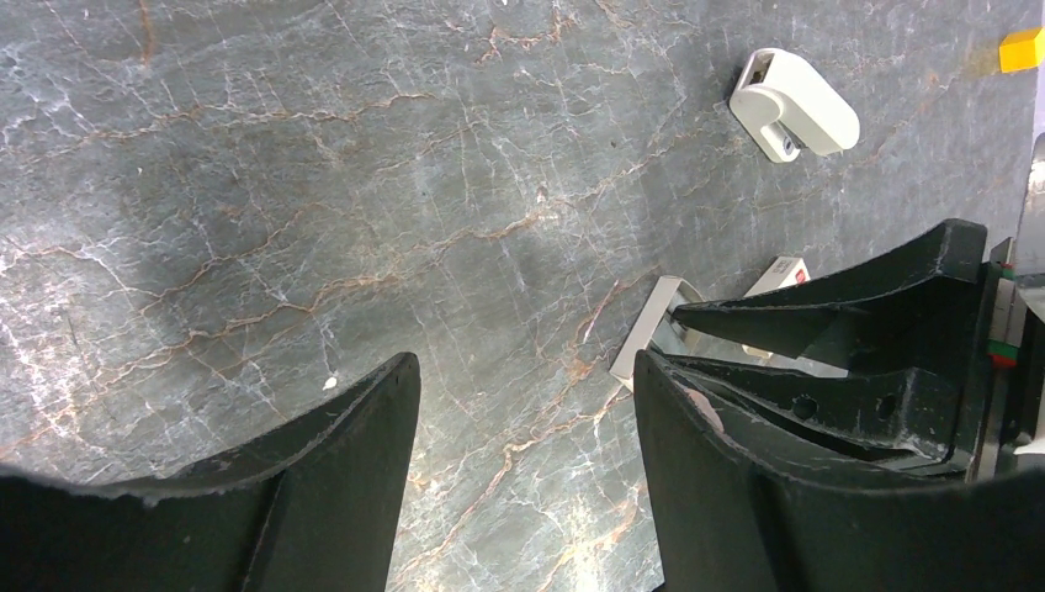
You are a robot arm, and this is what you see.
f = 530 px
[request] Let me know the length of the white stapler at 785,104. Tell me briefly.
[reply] Roughly 6.3 centimetres at its longest.
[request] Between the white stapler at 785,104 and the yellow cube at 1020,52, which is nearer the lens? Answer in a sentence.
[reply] It looks like the white stapler is nearer.
